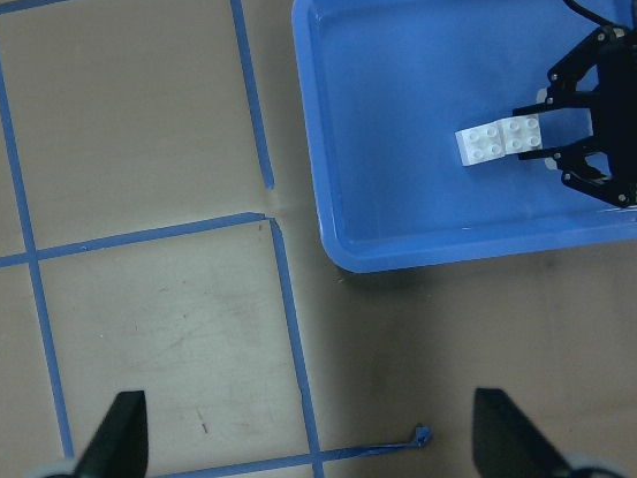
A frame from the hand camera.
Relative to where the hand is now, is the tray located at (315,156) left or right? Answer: Right
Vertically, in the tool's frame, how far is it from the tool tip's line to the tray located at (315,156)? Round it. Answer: 7 cm up
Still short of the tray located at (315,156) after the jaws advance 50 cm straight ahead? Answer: No
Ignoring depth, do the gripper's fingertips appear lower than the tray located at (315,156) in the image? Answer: Yes
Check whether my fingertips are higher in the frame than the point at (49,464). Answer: Yes
